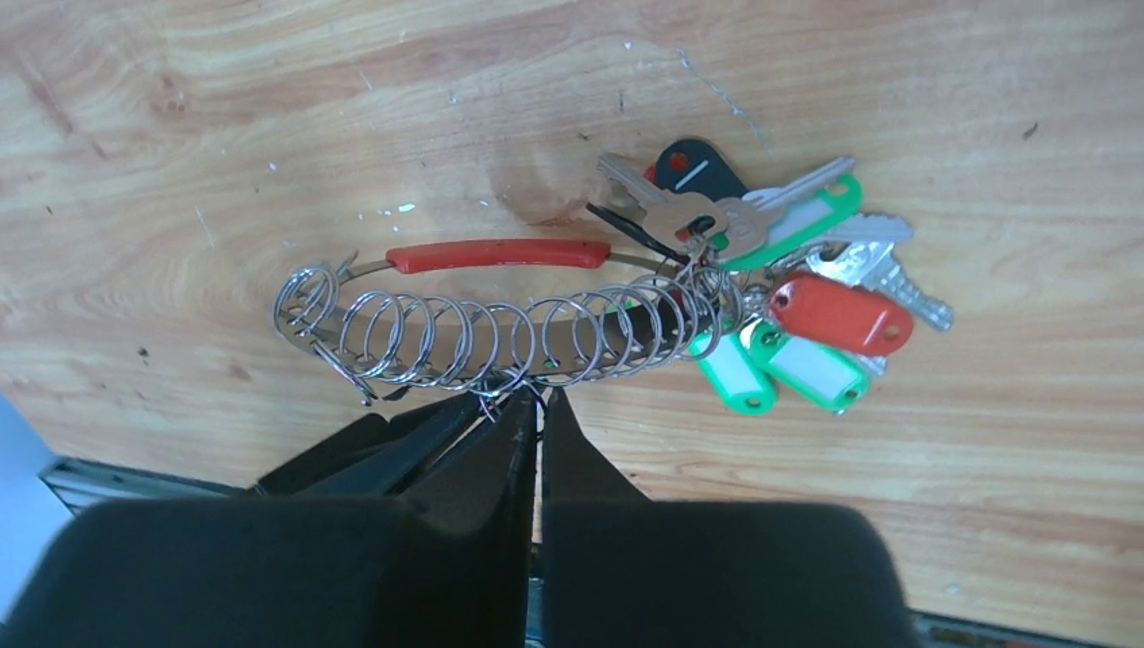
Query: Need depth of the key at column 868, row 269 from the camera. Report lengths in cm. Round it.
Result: Approximately 19 cm.
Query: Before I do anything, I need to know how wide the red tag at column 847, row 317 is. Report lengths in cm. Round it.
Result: 2 cm, roughly.
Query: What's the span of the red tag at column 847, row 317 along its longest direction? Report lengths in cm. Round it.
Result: My estimate is 5 cm.
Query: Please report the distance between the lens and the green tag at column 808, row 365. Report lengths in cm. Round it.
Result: 21 cm.
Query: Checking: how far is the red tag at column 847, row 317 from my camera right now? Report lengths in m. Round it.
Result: It's roughly 0.19 m from the lens.
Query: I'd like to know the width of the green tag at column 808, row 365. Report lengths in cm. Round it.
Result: Maybe 2 cm.
